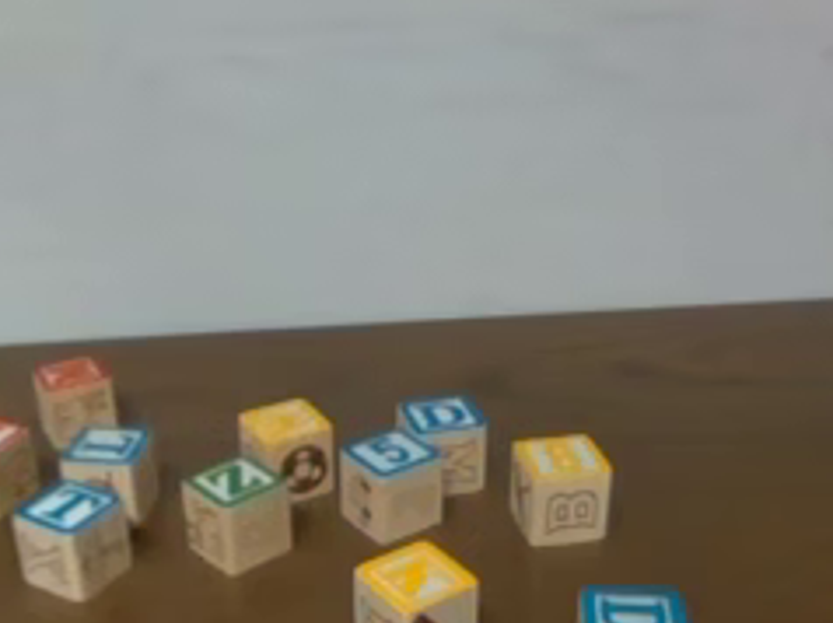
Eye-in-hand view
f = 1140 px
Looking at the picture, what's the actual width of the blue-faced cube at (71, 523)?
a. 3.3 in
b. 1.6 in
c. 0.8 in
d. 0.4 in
b. 1.6 in
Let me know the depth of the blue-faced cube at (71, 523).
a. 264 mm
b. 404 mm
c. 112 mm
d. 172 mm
b. 404 mm
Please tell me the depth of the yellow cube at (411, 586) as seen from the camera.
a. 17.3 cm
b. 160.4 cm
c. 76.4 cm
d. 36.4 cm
d. 36.4 cm
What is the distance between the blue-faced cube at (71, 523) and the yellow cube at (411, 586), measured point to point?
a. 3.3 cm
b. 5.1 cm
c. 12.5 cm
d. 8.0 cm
c. 12.5 cm
